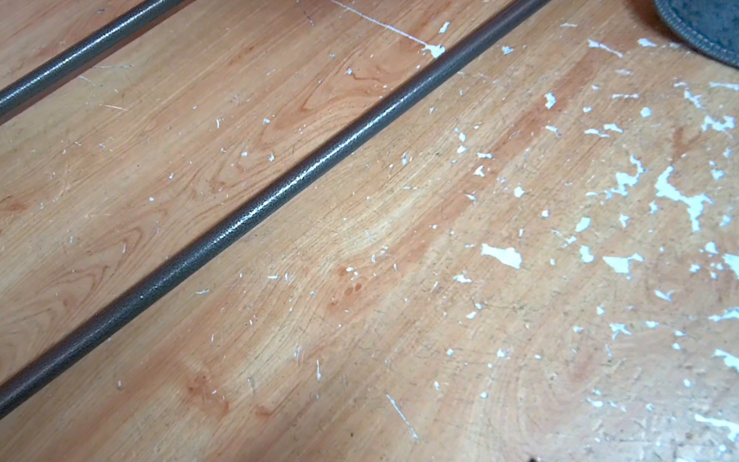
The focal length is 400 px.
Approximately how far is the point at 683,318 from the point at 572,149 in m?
0.096

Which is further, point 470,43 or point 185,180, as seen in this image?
point 470,43

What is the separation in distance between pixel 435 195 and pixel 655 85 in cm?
14.5

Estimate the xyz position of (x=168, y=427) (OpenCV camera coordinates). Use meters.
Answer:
(-0.098, 0.090, 0.179)

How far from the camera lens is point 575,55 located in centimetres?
28.8

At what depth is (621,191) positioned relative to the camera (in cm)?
24.5

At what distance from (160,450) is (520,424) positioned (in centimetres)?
16.7

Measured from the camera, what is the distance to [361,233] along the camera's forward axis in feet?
0.752

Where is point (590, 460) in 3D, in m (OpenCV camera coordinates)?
(0.091, 0.092, 0.186)

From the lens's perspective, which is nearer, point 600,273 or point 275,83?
point 600,273

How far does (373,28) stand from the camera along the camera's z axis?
0.300m

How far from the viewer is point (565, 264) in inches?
8.86

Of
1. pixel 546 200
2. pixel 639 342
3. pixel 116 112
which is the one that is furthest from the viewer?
pixel 116 112

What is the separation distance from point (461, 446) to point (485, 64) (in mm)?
215

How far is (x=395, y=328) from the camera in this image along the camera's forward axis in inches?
8.13

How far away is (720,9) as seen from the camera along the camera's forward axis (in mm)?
290

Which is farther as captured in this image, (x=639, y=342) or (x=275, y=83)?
(x=275, y=83)

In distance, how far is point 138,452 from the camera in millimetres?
173

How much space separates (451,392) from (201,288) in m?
0.137

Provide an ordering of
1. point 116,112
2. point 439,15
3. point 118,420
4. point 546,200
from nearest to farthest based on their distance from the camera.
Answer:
point 118,420 < point 546,200 < point 116,112 < point 439,15

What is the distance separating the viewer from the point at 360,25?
300mm

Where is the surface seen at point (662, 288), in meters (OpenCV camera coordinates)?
(0.136, 0.027, 0.222)

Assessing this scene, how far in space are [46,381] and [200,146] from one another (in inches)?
6.10
